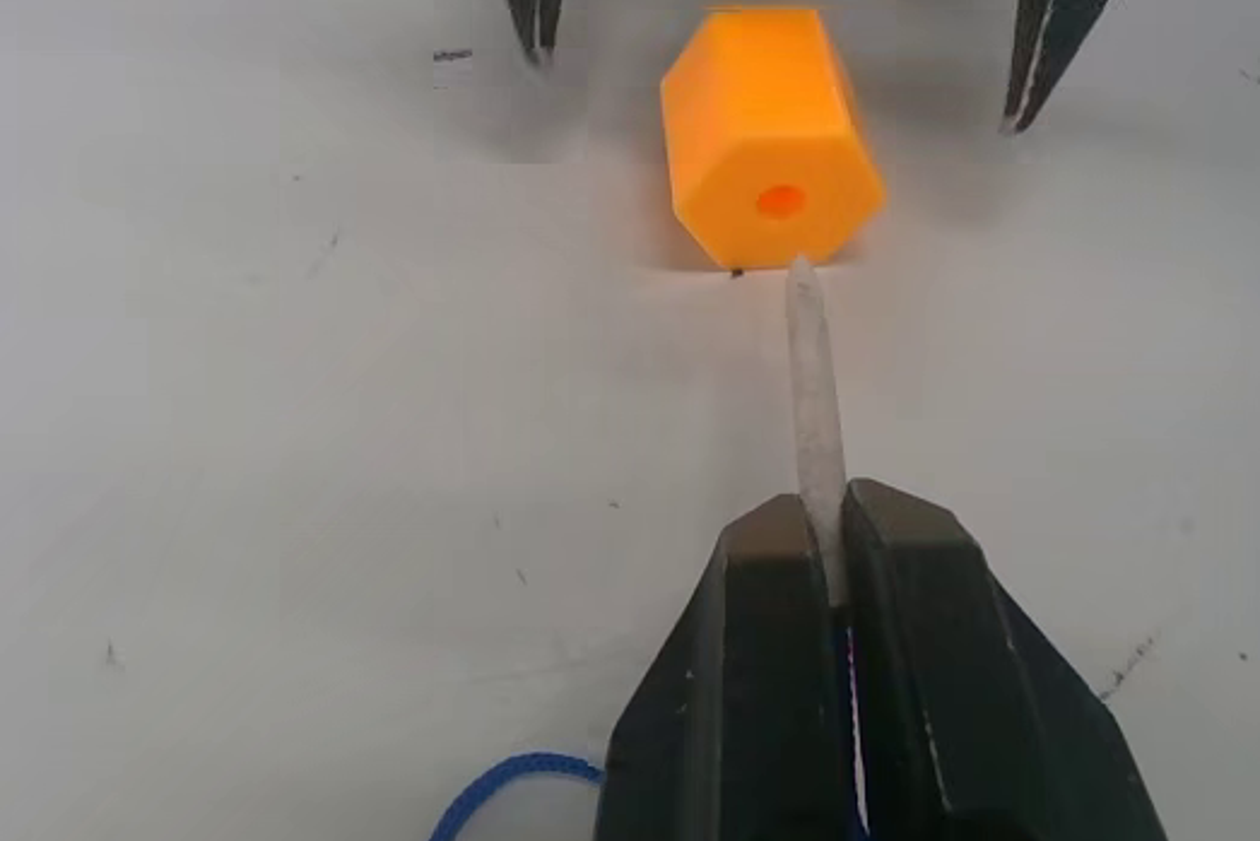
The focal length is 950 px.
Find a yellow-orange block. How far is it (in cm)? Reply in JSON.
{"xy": [776, 181], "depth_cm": 13.4}
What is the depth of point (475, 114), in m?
0.162
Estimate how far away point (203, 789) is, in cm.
10.6
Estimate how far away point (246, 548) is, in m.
0.120
